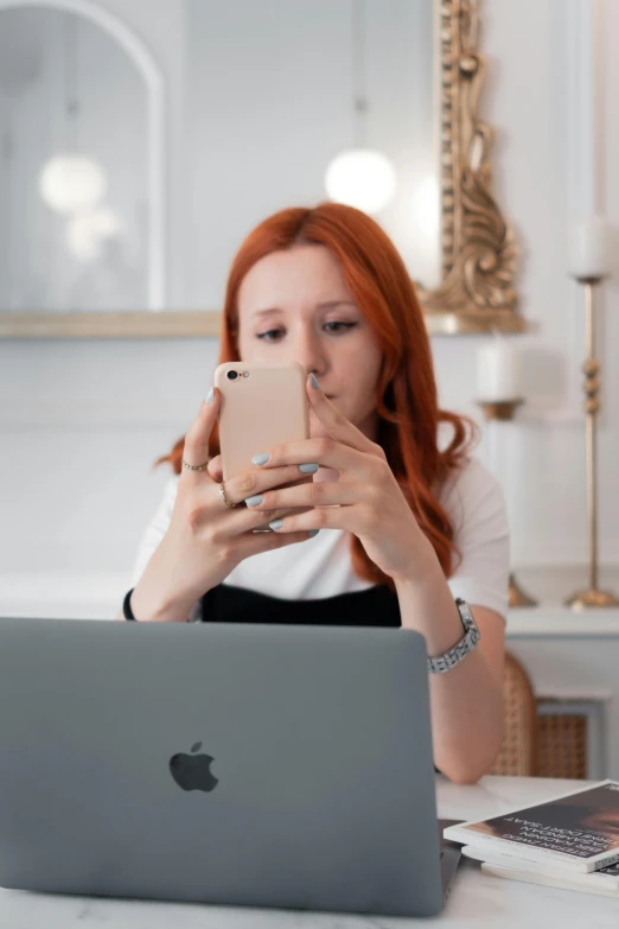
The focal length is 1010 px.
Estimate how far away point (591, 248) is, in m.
2.027
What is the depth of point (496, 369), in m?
2.039
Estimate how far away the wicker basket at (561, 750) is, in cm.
198.5
